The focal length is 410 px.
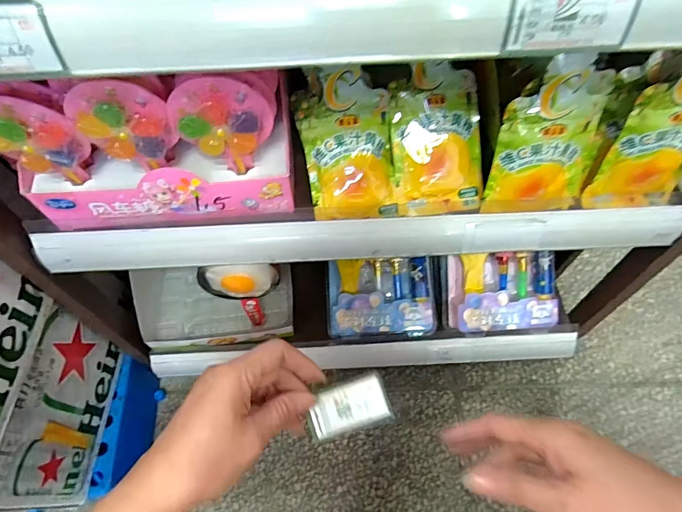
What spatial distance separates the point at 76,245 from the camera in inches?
14.80

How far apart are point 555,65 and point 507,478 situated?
11.08 inches

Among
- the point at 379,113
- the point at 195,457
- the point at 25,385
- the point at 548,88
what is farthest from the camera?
the point at 25,385

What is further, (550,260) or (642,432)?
(642,432)

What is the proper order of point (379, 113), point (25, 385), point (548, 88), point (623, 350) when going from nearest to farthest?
point (548, 88)
point (379, 113)
point (25, 385)
point (623, 350)

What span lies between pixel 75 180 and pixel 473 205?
1.107ft

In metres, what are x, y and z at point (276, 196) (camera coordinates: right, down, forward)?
(-0.055, -0.051, 0.347)

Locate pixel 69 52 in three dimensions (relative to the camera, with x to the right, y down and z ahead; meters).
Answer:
(-0.137, -0.103, 0.206)

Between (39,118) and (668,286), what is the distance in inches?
35.84

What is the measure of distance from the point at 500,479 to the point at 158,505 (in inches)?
8.32

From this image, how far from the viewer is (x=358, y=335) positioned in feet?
1.75

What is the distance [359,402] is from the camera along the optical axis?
0.32 m

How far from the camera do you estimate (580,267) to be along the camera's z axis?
740 millimetres

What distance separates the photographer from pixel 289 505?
1.847ft

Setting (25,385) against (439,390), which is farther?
(439,390)

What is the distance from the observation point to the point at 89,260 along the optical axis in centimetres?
38.4

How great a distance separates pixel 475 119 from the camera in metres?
0.35

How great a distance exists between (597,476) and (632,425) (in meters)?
0.48

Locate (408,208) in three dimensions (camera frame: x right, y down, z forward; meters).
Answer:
(0.061, -0.043, 0.366)

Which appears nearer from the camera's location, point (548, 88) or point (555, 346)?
point (548, 88)

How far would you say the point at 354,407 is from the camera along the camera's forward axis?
319mm

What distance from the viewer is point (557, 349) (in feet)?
1.87

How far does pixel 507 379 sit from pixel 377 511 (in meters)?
0.28
